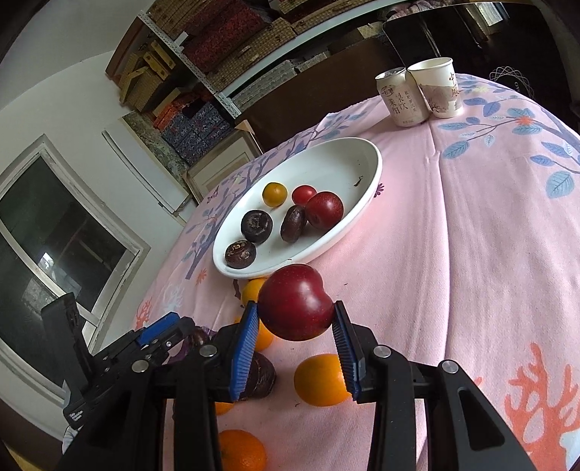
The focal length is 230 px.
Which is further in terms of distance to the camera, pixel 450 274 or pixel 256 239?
pixel 256 239

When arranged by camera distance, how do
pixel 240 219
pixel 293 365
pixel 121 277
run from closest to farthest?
pixel 293 365 < pixel 240 219 < pixel 121 277

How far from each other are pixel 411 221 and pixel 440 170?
3.00 inches

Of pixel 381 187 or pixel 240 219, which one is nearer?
pixel 381 187

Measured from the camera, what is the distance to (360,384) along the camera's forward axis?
6.0 centimetres

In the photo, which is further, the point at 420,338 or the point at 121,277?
the point at 121,277

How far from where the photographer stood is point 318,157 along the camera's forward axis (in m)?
0.361

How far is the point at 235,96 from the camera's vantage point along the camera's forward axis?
1125 mm

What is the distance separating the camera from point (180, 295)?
15.18 inches

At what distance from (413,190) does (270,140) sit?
1.126m

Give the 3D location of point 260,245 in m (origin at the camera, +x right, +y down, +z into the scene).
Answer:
(-0.039, 0.013, 0.304)

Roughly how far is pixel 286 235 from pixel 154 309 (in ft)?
1.170

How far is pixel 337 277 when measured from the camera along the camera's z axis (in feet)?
0.667

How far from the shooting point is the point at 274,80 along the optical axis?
1024mm

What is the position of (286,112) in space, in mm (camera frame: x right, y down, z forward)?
(-21, -636, 1086)

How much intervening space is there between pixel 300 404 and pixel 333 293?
3.81 inches

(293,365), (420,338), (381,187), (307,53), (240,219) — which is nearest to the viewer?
(420,338)

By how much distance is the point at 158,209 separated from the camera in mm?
1372

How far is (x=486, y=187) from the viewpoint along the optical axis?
0.485 feet

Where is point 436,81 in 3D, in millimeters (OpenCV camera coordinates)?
(192, -211, 215)

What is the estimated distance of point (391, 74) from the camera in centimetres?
26.5

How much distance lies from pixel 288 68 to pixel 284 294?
123.0 cm

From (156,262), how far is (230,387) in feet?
4.844
